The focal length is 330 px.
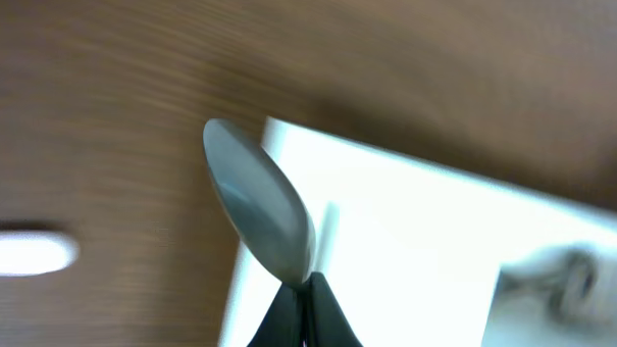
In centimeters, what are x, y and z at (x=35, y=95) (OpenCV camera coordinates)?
(-14.3, -4.1, 17.1)

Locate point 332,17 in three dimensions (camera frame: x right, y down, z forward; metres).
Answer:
(0.017, -0.107, 0.226)

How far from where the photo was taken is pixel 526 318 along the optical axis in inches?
11.89

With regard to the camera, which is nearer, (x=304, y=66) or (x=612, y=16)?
(x=304, y=66)

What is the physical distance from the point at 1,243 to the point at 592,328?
0.483m

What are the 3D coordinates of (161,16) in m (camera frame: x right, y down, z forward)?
(-0.085, -0.090, 0.189)

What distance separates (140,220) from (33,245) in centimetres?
5.2

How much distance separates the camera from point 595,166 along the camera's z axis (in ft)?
1.107

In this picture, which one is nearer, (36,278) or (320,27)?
(36,278)

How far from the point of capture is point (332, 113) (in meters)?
0.231

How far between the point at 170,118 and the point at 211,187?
47mm

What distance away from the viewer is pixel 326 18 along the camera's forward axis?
0.224m

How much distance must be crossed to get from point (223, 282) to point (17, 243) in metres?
0.111

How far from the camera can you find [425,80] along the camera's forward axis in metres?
0.256

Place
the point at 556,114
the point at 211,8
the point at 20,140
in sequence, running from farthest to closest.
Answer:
1. the point at 556,114
2. the point at 211,8
3. the point at 20,140

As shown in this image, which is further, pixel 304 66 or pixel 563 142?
pixel 563 142

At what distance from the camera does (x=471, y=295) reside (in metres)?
0.236

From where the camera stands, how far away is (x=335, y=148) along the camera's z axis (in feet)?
0.597

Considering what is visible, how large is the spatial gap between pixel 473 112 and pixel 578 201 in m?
0.167

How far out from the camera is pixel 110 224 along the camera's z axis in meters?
0.188

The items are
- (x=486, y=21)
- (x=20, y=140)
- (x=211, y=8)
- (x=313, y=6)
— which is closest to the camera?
(x=20, y=140)

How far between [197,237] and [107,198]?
0.055m

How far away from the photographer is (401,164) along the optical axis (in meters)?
0.197
